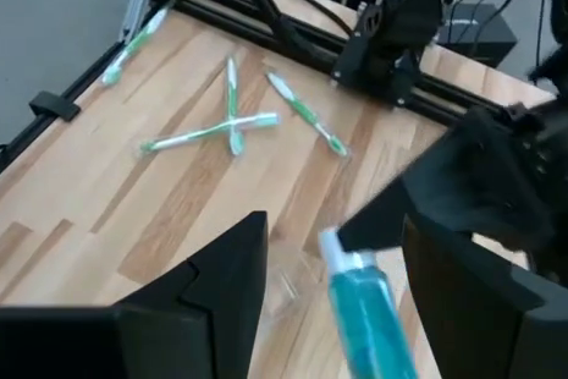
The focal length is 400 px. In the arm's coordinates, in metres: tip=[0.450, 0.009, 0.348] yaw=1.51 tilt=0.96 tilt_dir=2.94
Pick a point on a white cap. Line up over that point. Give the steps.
White cap: pixel (342, 262)
Going straight down, the gripper lands at: (243, 369)
Gap right in the picture ≈ 0.019 m
Gap up in the picture ≈ 0.011 m
Picture right, in the arm's axes = (cos(yaw), sin(yaw)) = (cos(1.51), sin(1.51)) = (0.061, 0.998)
Picture up, in the arm's axes = (-sin(yaw), cos(yaw)) = (-0.998, 0.061)
Move = gap right * picture right + gap up * picture up = 0.019 * (0.061, 0.998) + 0.011 * (-0.998, 0.061) = (-0.010, 0.020) m
New position = tip + move = (0.450, 0.009) + (-0.010, 0.020) = (0.440, 0.029) m
Length of the move = sqrt((-0.010)^2 + 0.020^2) = 0.022 m
Lined up before moving (within 0.02 m)? 0.022 >= 0.02, so no
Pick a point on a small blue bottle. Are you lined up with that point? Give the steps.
Small blue bottle: pixel (373, 336)
Going straight down, the gripper lands at: (243, 369)
Gap right in the picture ≈ 0.031 m
Gap up in the picture ≈ -0.017 m (as if seen from straight overhead; perspective puts the point's pixel above the landing spot)
Picture right, in the arm's axes = (cos(yaw), sin(yaw)) = (cos(1.51), sin(1.51)) = (0.061, 0.998)
Picture up, in the arm's axes = (-sin(yaw), cos(yaw)) = (-0.998, 0.061)
Move = gap right * picture right + gap up * picture up = 0.031 * (0.061, 0.998) + (-0.017) * (-0.998, 0.061) = (0.019, 0.030) m
New position = tip + move = (0.450, 0.009) + (0.019, 0.030) = (0.469, 0.039) m
Length of the move = sqrt(0.019^2 + 0.030^2) = 0.036 m
Lined up (within 0.02 m)? 0.036 >= 0.02, so no
